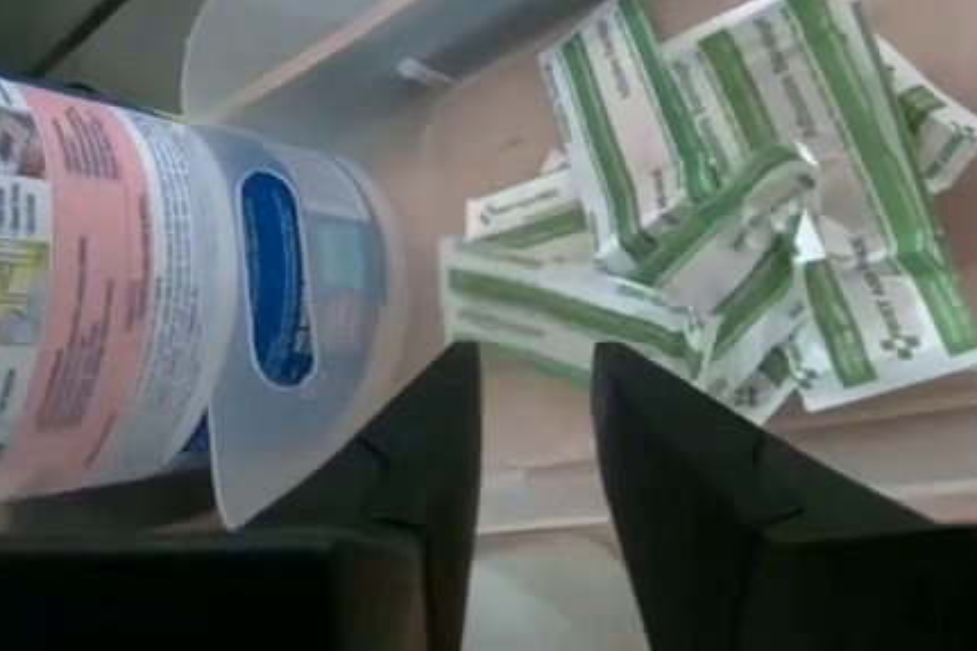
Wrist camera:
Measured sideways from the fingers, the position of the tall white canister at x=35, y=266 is 3.9 in to the left.
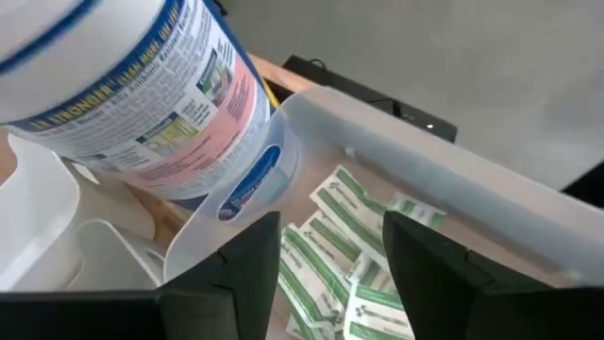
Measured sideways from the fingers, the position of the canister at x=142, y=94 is 2.9 in to the left.
